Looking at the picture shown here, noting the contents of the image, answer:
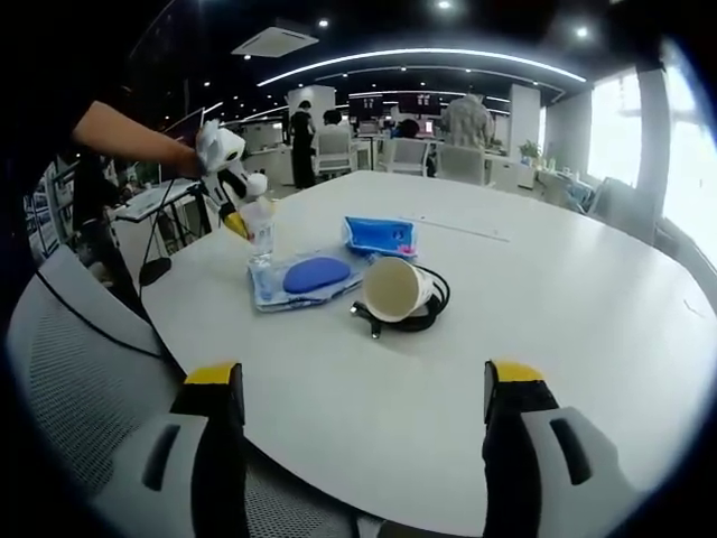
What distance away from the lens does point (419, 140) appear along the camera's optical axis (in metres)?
2.350

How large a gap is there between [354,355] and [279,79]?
6.128m

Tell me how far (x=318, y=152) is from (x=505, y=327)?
3.055m

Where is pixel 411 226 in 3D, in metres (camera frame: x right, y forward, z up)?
(0.095, 0.446, 0.073)

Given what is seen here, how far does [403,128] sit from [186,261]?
2.672 m

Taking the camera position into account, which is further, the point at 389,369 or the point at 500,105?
the point at 500,105

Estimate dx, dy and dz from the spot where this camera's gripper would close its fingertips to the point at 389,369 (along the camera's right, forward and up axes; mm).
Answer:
(18, 111, -58)

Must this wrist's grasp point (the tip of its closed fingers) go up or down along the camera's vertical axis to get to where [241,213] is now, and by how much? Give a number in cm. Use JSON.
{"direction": "up", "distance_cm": 13.9}

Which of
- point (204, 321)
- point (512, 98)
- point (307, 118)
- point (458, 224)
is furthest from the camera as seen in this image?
point (512, 98)

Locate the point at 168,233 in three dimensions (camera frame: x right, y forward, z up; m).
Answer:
(-1.696, 1.547, 0.271)

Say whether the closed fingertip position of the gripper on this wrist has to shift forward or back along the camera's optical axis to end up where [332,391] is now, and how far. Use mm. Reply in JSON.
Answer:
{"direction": "forward", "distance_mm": 88}

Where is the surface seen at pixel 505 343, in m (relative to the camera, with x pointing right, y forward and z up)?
(0.184, 0.251, -0.101)

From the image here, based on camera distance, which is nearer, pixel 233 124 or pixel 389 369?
pixel 389 369

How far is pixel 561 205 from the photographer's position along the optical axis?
7.022 ft

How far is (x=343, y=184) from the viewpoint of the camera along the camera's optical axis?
973 mm

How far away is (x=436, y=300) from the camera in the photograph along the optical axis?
316 millimetres

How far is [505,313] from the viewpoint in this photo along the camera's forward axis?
11.74 inches

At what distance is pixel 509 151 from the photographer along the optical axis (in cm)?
418.3

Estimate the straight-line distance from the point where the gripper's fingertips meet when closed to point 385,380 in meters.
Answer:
0.119

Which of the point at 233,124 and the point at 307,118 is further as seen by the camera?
the point at 233,124

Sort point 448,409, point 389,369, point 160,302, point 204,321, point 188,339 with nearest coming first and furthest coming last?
point 448,409
point 389,369
point 188,339
point 204,321
point 160,302

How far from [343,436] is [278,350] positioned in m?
0.133

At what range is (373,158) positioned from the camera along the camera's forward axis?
138.57 inches

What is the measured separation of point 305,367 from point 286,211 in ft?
1.827

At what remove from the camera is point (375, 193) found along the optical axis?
2.733 ft

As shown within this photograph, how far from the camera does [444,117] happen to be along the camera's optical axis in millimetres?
2166

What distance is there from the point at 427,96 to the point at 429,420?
350.2 centimetres
